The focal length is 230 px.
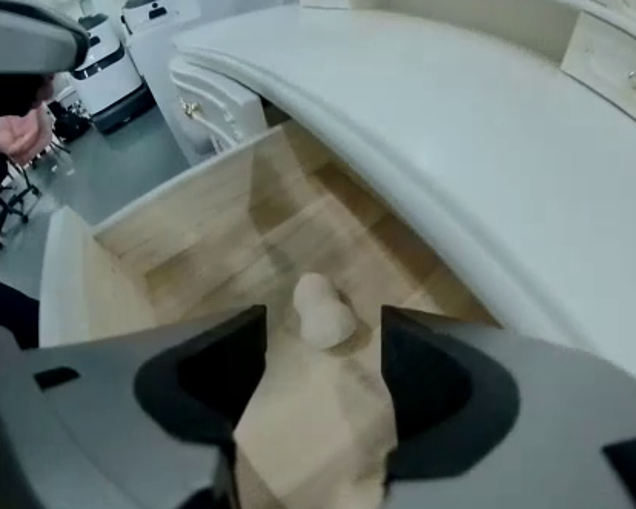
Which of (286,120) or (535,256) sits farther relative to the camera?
(286,120)

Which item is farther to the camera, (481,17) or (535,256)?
(481,17)

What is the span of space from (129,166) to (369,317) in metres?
2.15

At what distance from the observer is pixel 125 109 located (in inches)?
56.57

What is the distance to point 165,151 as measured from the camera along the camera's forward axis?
151.8 centimetres

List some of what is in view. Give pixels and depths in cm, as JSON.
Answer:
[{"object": "makeup sponge", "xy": [326, 311], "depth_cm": 16.2}, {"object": "open drawer", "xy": [146, 243], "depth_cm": 19.7}]

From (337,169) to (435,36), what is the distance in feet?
0.71

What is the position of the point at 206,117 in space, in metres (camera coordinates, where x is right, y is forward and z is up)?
(-0.187, 0.313, 0.215)

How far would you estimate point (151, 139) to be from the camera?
161.9 cm

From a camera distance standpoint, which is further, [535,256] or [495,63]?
[495,63]

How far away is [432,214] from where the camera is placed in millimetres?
83

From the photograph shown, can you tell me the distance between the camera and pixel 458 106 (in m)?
0.10

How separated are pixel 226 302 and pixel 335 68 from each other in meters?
0.22

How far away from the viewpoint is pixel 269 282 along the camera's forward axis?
8.61 inches

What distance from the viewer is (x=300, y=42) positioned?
18.4 centimetres

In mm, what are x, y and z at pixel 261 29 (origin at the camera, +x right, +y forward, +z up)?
(-90, 241, 331)

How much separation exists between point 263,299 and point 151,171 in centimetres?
181.2

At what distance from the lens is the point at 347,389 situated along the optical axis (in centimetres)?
17.5
